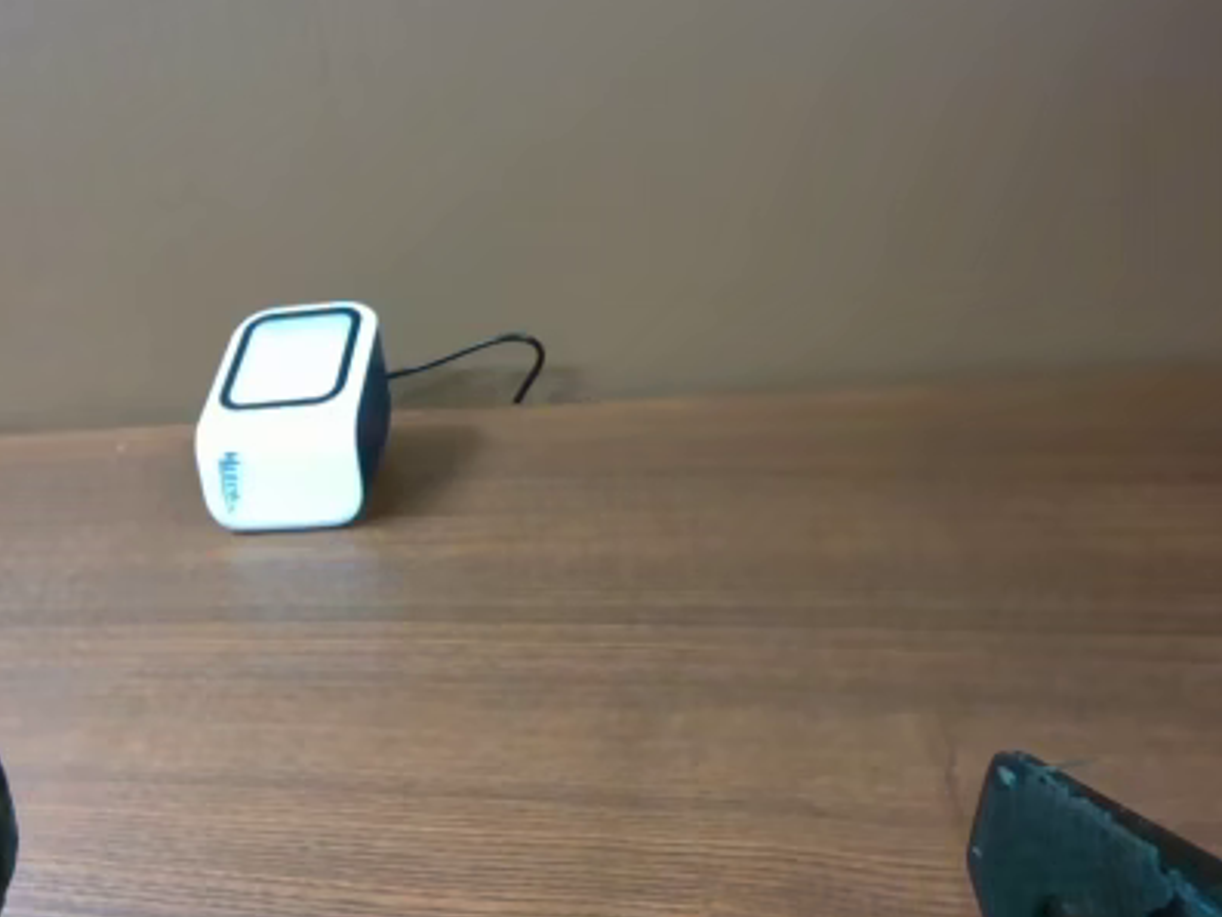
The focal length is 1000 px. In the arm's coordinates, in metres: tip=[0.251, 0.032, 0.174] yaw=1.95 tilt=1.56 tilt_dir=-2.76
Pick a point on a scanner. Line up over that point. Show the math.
Scanner: pixel (297, 416)
Spot straight below the gripper: below the picture
Error right in the picture ≈ -0.124 m
Error up in the picture ≈ 0.398 m
Picture right, in the arm's axes = (cos(yaw), sin(yaw)) = (cos(1.95), sin(1.95)) = (-0.370, 0.929)
Picture up, in the arm's axes = (-sin(yaw), cos(yaw)) = (-0.929, -0.370)
Move = error right × picture right + error up × picture up = -0.124 × (-0.370, 0.929) + 0.398 × (-0.929, -0.370) = (-0.324, -0.262) m
Goal = tip + move = (0.251, 0.032) + (-0.324, -0.262) = (-0.073, -0.230) m
Length of the move = √((-0.324)² + (-0.262)²) = 0.417 m
Lined up already (within 0.02 m)? 0.417 ≥ 0.02, so no
